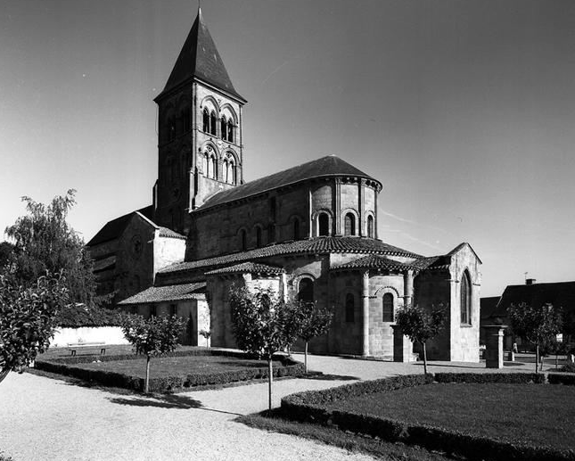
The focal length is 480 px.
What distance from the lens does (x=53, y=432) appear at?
38.1 ft

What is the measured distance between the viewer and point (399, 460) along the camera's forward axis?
9751 millimetres

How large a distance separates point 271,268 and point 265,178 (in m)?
13.8

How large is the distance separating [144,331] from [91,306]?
26028 millimetres

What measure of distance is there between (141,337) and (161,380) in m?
1.66

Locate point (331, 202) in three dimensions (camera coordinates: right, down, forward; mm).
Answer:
(3311, -2106, 36652)

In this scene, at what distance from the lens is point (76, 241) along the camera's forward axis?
134 feet

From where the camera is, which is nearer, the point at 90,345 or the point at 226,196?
the point at 90,345

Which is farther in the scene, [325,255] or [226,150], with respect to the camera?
[226,150]

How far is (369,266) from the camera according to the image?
30032 millimetres

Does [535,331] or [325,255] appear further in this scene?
[325,255]

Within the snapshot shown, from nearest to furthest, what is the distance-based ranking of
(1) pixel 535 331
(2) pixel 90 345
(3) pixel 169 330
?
(3) pixel 169 330, (1) pixel 535 331, (2) pixel 90 345

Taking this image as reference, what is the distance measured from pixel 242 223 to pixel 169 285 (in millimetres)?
8540

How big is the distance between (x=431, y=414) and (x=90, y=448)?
8.80 meters

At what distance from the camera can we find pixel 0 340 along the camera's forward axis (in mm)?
9045

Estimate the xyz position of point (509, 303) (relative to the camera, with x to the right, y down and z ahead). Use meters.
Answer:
(28.27, 9.30, 61.88)

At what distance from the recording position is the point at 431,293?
3200cm

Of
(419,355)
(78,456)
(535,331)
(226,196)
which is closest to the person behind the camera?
(78,456)

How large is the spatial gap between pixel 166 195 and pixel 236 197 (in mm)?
11292

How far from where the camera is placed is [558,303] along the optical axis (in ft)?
187

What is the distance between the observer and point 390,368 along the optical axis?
2466 cm

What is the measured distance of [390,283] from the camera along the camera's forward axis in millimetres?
30436

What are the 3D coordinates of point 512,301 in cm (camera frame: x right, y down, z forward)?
(2871, 911, 6211)
